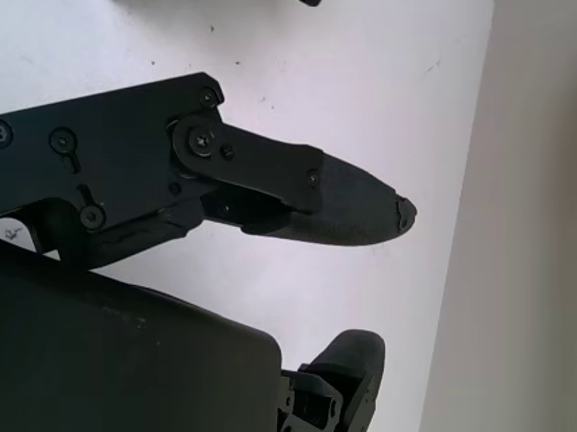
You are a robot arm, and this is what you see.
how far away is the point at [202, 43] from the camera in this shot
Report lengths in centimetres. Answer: 24.9 centimetres
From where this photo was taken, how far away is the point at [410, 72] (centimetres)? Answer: 52.2 centimetres
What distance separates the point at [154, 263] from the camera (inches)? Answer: 9.1 inches
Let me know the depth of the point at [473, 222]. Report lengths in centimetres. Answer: 88.5 centimetres
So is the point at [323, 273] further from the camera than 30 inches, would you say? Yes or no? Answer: No
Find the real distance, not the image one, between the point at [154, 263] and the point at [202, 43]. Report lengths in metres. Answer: 0.107 metres
